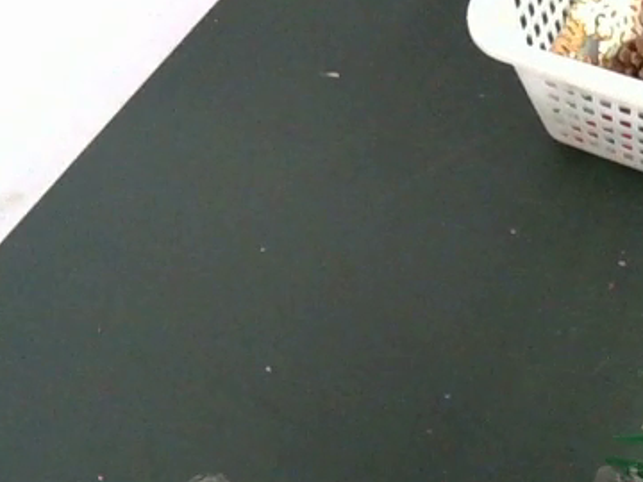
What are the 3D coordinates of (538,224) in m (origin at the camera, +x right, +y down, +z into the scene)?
(0.128, -0.010, 0.403)

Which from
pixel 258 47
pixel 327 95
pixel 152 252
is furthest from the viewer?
pixel 258 47

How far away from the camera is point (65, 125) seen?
1.738 ft

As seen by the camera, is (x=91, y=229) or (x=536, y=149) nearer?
(x=536, y=149)

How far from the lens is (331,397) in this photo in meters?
0.38

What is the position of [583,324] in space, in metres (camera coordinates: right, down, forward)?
(0.140, 0.044, 0.362)

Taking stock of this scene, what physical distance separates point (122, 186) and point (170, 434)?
0.19 m

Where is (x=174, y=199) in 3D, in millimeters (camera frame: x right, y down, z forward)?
(-97, -28, 490)

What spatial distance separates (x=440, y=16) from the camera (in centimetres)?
52.0

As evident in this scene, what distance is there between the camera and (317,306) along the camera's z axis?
41.5 centimetres

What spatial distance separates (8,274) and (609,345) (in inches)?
15.16

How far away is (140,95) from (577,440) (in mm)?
404

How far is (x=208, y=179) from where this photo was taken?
1.615ft

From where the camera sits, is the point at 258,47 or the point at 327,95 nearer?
the point at 327,95

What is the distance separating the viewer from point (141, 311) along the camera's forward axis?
44.7 cm

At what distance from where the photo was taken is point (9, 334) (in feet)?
1.53

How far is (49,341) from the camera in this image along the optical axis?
45.3 cm

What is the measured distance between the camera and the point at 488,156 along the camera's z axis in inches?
17.30

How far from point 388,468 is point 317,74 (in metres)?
0.29

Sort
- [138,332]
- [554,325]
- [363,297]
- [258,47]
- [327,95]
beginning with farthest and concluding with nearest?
1. [258,47]
2. [327,95]
3. [138,332]
4. [363,297]
5. [554,325]

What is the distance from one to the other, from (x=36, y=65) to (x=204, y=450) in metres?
0.28

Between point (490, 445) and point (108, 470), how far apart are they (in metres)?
0.21

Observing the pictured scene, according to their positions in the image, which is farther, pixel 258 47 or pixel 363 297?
pixel 258 47
